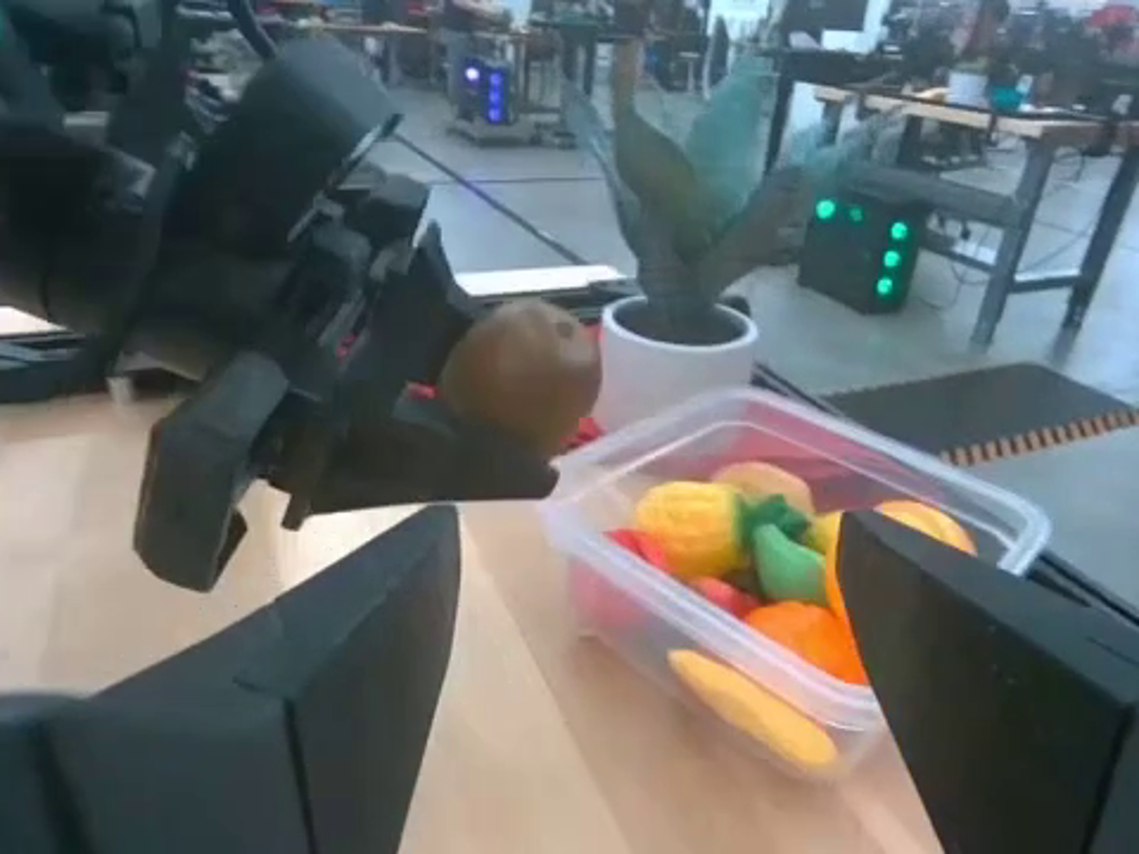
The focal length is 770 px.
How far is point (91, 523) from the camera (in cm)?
39.1
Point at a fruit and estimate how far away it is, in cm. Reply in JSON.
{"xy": [729, 691], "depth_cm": 28.1}
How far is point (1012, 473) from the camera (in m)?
2.152
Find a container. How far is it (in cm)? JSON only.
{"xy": [639, 608], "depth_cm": 29.6}
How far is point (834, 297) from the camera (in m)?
3.423
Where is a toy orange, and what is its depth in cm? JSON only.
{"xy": [803, 627], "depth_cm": 30.0}
